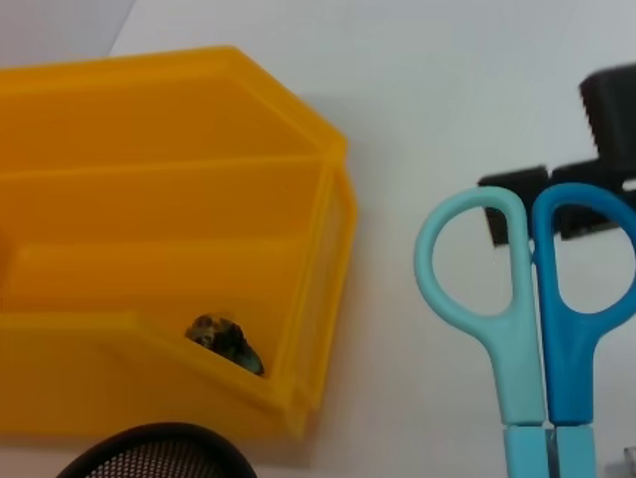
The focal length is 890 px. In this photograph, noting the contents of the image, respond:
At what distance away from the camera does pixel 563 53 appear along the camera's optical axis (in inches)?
19.46

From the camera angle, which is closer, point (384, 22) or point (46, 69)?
point (46, 69)

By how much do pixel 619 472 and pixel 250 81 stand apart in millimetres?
219

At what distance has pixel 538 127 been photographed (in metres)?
0.467

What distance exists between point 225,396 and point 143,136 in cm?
14.7

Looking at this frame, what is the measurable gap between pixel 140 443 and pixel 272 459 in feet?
0.351

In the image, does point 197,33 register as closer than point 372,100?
No

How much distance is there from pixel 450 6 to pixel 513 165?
0.467 feet

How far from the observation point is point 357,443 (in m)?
0.386

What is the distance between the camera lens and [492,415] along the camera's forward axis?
376mm

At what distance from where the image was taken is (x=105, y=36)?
620 millimetres

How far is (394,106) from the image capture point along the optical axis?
1.670 feet

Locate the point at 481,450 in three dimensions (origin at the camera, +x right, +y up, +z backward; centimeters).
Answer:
(6.7, -8.7, -36.8)

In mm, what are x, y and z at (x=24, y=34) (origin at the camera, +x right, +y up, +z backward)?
(-175, 122, -541)

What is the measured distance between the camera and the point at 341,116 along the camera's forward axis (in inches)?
20.35

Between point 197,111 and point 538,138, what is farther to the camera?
point 538,138

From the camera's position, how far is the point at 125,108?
41.1 cm
